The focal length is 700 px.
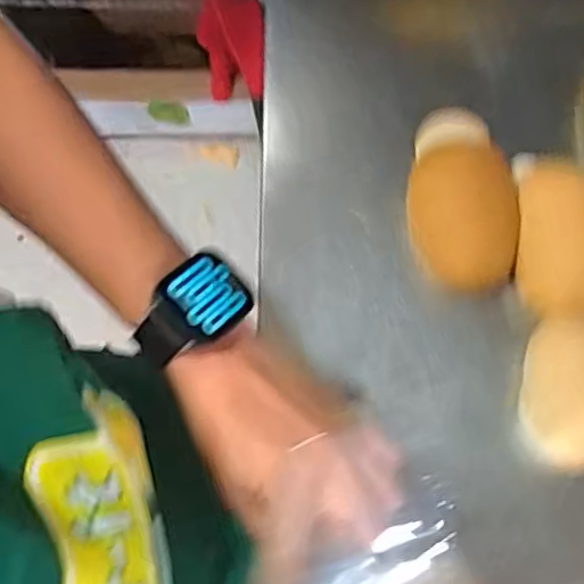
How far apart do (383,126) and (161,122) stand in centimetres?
60.8

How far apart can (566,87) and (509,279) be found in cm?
40.9

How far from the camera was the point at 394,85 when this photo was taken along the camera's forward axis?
0.825 metres

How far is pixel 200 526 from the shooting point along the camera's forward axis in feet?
1.486

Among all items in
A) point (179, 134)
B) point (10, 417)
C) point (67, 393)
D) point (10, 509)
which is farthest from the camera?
point (179, 134)

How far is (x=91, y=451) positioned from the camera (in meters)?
0.252

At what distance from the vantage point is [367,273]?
60.3 cm

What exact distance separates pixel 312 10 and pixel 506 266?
0.369 meters

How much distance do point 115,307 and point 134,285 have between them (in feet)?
0.050

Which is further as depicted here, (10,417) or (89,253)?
(89,253)

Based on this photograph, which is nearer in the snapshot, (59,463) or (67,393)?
(59,463)

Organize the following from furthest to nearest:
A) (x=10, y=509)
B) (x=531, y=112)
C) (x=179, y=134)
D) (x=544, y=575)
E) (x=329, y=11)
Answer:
1. (x=179, y=134)
2. (x=531, y=112)
3. (x=329, y=11)
4. (x=544, y=575)
5. (x=10, y=509)

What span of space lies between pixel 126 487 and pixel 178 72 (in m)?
1.050

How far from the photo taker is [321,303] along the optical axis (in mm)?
605

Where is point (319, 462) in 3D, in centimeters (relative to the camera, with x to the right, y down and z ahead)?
(1.3, 8.1, 32.6)

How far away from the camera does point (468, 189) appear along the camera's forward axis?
1.920ft

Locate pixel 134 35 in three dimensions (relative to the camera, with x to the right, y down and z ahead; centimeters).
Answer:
(-25.0, -41.1, 118.4)

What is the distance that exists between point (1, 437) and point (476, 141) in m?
0.463

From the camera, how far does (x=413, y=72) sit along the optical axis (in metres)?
0.819

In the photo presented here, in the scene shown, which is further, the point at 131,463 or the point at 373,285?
the point at 373,285

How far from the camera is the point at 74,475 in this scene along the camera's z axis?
24.0cm

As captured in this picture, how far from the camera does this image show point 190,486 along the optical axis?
0.468 meters

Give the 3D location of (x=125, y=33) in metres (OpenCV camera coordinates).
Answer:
(-0.261, -0.408, 1.167)
